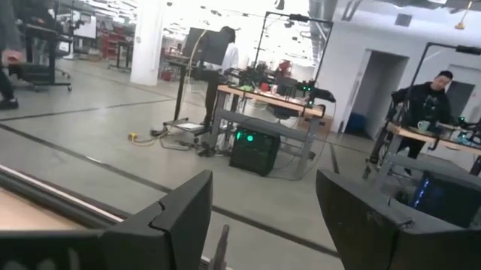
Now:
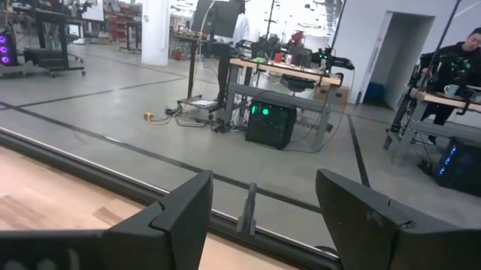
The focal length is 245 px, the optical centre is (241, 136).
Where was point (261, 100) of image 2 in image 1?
[247, 127]
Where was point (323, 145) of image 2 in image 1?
[305, 173]
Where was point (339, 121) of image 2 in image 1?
[321, 149]
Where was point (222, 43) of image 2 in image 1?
[212, 70]
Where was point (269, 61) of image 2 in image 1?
[255, 90]
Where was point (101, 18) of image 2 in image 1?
[93, 35]
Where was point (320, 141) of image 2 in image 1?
[303, 169]
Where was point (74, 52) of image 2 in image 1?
[61, 68]
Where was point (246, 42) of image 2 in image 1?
[235, 70]
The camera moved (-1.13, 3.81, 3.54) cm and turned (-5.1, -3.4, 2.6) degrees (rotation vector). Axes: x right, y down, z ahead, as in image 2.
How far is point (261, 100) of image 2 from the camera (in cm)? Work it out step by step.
In image 1: (247, 127)
Lens distortion: small
Without the rotation = (247, 127) rotated by (5.1, 3.4, -2.6) degrees = (261, 104)
Parallax in y = 104 - 100 = 4 px, too small to triangulate
Estimated depth: about 259.4 cm
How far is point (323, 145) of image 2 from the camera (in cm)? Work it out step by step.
In image 1: (305, 173)
Lens distortion: small
Without the rotation = (305, 173) rotated by (5.1, 3.4, -2.6) degrees = (321, 148)
Parallax in y = 148 - 145 = 3 px, too small to triangulate
Estimated depth: about 299.9 cm
